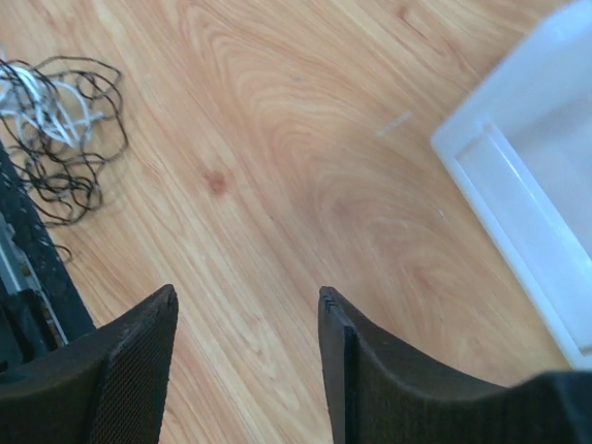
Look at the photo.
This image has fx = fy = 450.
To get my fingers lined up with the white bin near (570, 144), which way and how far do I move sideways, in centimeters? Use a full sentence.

The side-to-side move that centers the gripper on the white bin near (570, 144) is 14.7 centimeters to the right.

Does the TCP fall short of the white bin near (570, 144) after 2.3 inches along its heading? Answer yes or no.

Yes.

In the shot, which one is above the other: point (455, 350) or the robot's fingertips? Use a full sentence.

In the shot, the robot's fingertips are above point (455, 350).

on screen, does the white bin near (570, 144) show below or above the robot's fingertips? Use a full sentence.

In the picture, the white bin near (570, 144) is above the robot's fingertips.

